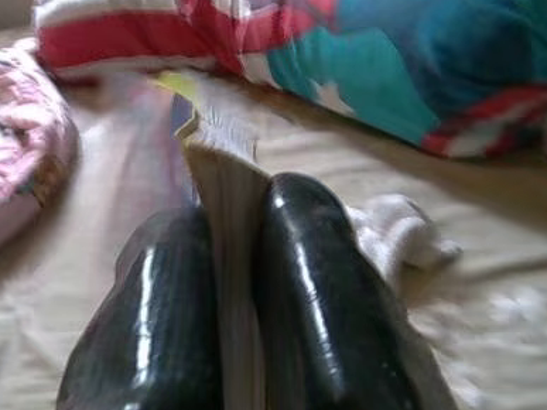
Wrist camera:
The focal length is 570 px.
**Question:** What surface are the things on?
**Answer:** They are on a pale beige, wrinkled fabric surface that looks like a bed sheet.

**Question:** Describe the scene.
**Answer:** Two shiny black gripper fingers hold a book with its page edges facing the camera, above a pale, wrinkled fabric surface. A colorful red, teal, blue and white fabric item lies across the back, with a pink fabric item at the left. A small whitish cloth-like item sits to the right of the gripper.

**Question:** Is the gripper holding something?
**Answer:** Yes, it is holding a book between its two black fingers.

**Question:** Is point column 493, row 43 less than 10 inches away from where the picture was taken? (Y/N)
**Answer:** N

**Question:** Is it the case that the point at column 224, row 174 is closer to the camera than point column 88, row 345? (Y/N)
**Answer:** N

**Question:** Give the depth of point column 501, row 324 relative to the camera.
**Answer:** approx. 19.0 inches

**Question:** For this image, is the camera closer to point column 69, row 310 or not, when compared with point column 486, row 372? (Y/N)
**Answer:** N

